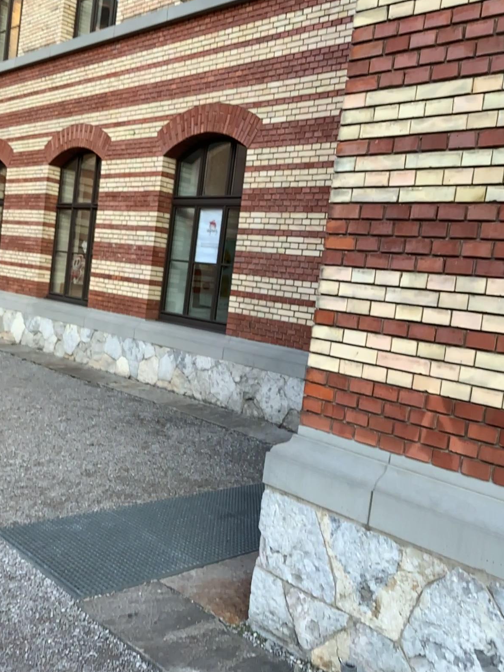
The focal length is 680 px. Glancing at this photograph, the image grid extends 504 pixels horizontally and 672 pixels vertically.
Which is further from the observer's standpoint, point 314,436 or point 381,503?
point 314,436

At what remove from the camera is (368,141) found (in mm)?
3067

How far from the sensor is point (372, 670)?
2.83m

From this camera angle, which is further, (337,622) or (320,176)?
(320,176)

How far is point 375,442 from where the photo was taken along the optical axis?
2997 mm

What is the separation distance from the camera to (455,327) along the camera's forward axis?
2.77 m

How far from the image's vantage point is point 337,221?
319cm

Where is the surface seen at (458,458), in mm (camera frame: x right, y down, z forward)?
(815, 484, 2728)

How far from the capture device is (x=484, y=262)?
2686mm

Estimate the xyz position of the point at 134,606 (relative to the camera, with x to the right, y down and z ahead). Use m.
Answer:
(-0.57, 1.32, 3.34)

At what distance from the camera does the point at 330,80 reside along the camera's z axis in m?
3.25

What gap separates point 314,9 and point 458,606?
276 centimetres

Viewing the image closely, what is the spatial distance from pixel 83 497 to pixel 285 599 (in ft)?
6.78

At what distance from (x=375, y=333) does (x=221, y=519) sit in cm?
226

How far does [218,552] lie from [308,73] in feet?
8.99

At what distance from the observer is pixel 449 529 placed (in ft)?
8.70

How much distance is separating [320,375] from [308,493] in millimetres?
544

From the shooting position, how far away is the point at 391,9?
9.82 feet

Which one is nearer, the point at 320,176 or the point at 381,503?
the point at 381,503

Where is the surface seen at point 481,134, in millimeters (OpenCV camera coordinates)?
(894, -785, 2696)

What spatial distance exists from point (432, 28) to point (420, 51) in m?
0.10
